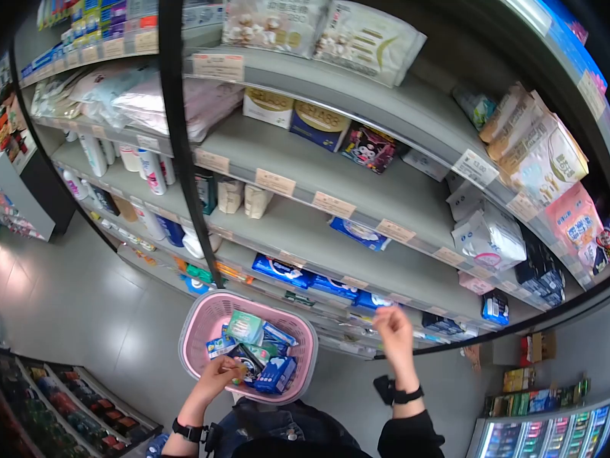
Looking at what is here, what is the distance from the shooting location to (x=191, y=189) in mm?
352

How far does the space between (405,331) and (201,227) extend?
1.463 feet

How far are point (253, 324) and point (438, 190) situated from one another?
69.2cm

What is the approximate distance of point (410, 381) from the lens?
0.33 meters

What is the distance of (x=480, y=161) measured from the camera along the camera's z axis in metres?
0.18

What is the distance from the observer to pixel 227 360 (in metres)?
0.45

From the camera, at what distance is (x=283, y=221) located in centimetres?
52.0

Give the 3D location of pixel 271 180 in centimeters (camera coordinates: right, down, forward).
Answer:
(-4.6, -6.6, 31.2)

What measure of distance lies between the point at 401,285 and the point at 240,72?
490mm

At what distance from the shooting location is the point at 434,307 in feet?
1.58

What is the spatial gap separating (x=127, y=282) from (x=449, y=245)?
1.64 metres

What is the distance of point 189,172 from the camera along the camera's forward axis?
0.32 meters

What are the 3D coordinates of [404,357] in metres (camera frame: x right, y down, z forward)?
(0.176, 0.226, 0.344)

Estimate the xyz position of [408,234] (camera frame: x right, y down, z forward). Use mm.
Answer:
(148, 7, 314)

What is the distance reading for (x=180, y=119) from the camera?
0.24m

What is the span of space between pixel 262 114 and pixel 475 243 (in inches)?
16.09

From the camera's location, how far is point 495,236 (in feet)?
0.82

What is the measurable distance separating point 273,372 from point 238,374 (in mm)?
275
